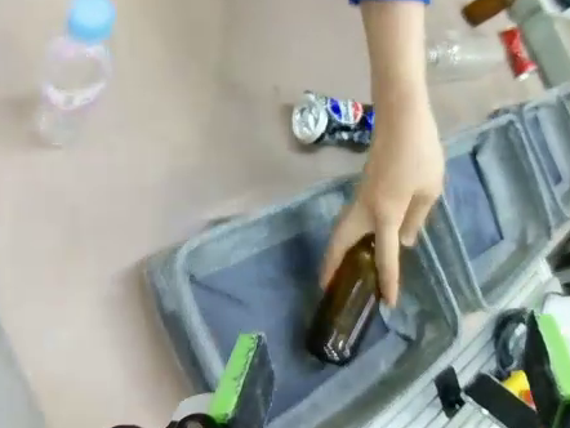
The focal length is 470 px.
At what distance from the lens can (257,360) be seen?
12.9cm

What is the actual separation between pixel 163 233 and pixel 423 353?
316 mm

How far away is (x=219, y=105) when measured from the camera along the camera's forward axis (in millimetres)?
505

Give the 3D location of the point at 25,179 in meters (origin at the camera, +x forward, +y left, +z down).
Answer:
(0.374, 0.233, -0.030)

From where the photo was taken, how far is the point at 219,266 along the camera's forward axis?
0.444 meters

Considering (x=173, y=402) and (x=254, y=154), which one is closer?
(x=173, y=402)

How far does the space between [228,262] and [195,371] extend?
11.6 centimetres

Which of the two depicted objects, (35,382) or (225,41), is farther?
(225,41)

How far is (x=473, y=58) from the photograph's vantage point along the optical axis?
72.8cm

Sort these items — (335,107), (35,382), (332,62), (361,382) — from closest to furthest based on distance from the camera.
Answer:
(35,382) → (361,382) → (335,107) → (332,62)

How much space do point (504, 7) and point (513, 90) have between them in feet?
0.626

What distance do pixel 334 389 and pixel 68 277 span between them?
290mm

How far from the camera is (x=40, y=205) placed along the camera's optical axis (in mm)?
377

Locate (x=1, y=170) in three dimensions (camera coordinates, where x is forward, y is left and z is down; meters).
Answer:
(0.363, 0.252, -0.038)

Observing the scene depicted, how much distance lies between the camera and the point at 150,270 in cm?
39.6

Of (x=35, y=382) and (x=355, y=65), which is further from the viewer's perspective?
(x=355, y=65)

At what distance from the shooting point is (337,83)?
0.616 m

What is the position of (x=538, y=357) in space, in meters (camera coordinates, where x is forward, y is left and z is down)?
(0.112, -0.070, 0.040)

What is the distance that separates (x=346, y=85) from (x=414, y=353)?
364 millimetres

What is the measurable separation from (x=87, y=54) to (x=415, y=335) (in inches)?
17.96

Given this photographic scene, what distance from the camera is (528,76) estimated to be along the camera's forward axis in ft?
3.265

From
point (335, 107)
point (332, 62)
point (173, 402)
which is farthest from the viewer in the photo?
point (332, 62)

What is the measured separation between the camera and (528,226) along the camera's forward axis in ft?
2.333
